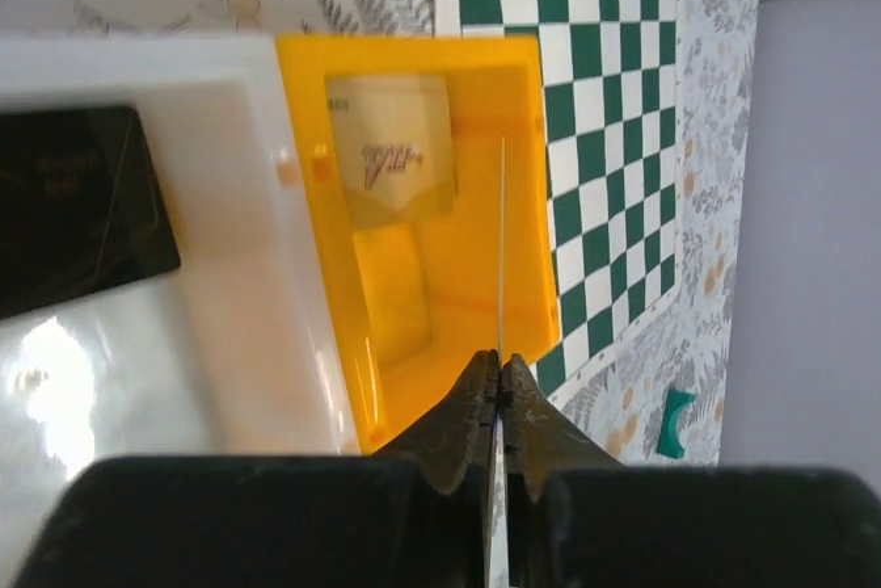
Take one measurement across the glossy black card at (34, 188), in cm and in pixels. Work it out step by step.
True size: about 5.1 cm
Edge pixels: (13, 113), (65, 301)
Apparent size = sqrt((65 - 13)^2 + (301 - 113)^2) = 195 px
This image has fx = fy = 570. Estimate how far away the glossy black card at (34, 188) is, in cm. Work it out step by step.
Depth = focal length * true size / apparent size = 570 * 5.1 / 195 = 14.9 cm
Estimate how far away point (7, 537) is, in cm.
17.3
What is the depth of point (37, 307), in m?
0.155
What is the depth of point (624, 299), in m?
0.510
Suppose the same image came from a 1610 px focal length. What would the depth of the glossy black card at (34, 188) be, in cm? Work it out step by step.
Depth = focal length * true size / apparent size = 1610 * 5.1 / 195 = 42.1 cm
